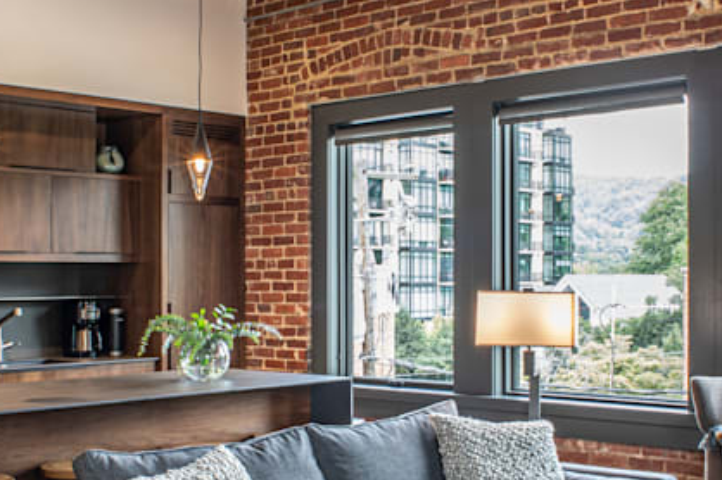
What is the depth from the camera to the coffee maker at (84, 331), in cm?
710.2
